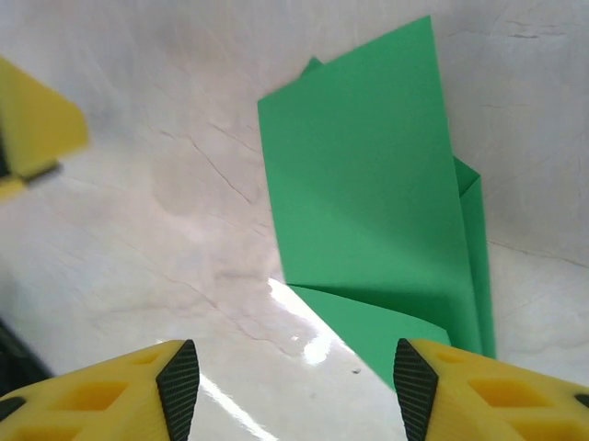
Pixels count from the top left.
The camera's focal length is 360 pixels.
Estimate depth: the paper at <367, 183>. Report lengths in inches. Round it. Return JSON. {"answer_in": 6}
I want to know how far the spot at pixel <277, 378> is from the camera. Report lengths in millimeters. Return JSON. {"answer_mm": 200}
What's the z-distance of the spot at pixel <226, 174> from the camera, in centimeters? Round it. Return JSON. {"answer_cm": 21}
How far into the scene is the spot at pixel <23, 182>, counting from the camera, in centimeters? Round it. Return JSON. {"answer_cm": 11}
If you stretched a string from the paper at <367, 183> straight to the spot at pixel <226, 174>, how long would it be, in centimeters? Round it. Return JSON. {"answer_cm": 9}
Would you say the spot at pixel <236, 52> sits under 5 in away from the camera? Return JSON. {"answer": false}
